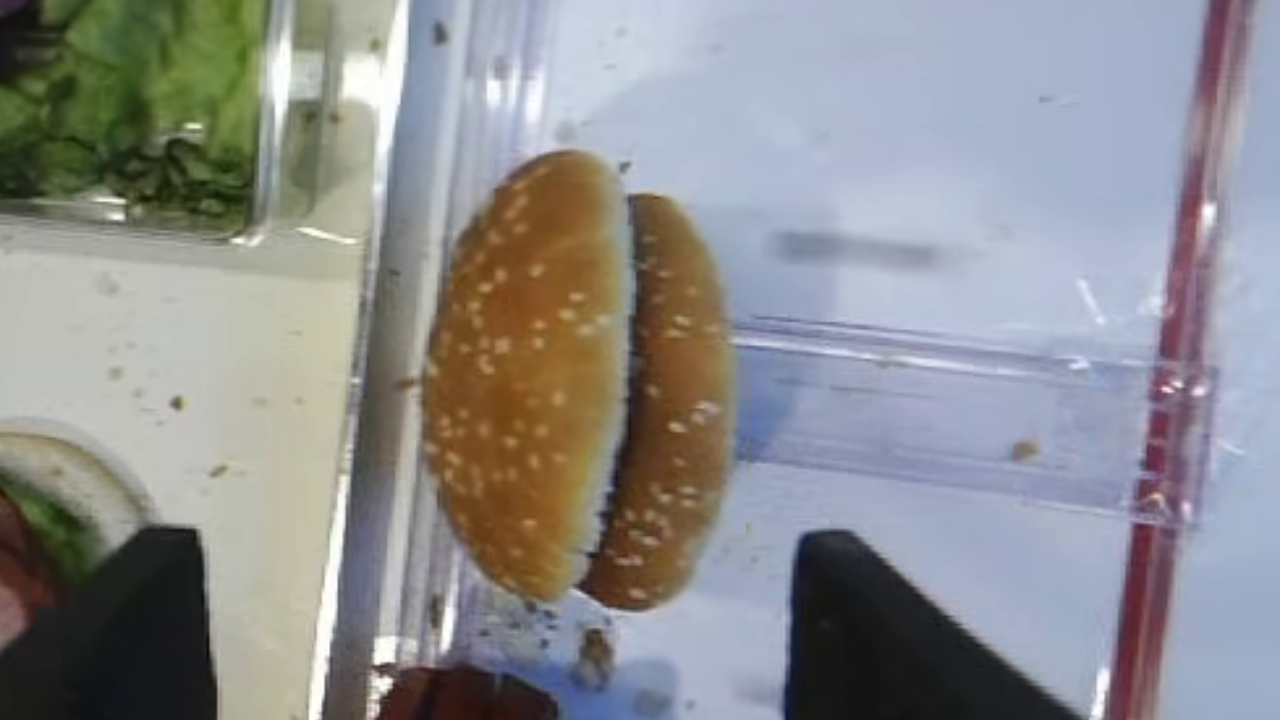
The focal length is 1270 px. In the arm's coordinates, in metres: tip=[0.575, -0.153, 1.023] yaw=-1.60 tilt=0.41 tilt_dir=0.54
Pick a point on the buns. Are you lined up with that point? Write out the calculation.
Buns: pixel (579, 373)
Where the gripper would land: (643, 431)
Gap right in the picture ≈ -0.010 m
Gap up in the picture ≈ 0.012 m
Picture right, in the arm's axes = (cos(yaw), sin(yaw)) = (cos(-1.60), sin(-1.60)) = (-0.029, -1.000)
Picture up, in the arm's axes = (-sin(yaw), cos(yaw)) = (1.000, -0.029)
Move = gap right × picture right + gap up × picture up = -0.010 × (-0.029, -1.000) + 0.012 × (1.000, -0.029) = (0.012, 0.010) m
Goal = tip + move = (0.575, -0.153) + (0.012, 0.010) = (0.587, -0.143) m
Length of the move = √(0.012² + 0.010²) = 0.016 m
Lined up (within 0.02 m)? 0.016 < 0.02, so yes
